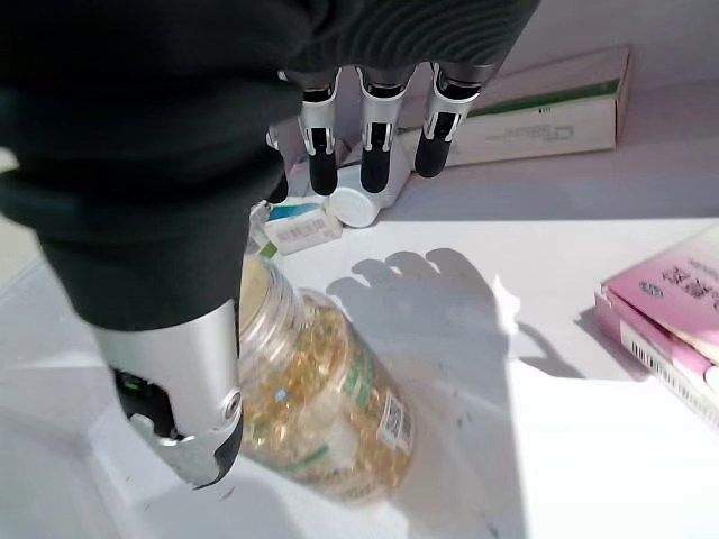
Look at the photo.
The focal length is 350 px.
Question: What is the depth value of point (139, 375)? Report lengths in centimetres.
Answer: Depth: 6.6 centimetres.

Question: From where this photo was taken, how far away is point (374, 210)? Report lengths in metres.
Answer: 0.244 metres from the camera.

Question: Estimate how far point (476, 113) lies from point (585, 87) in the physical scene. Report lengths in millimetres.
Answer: Best guess: 66 millimetres.

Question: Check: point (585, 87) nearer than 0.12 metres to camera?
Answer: no

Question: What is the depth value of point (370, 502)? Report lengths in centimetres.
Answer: The depth is 13.3 centimetres.

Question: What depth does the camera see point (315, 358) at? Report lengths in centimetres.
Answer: Around 10.5 centimetres.

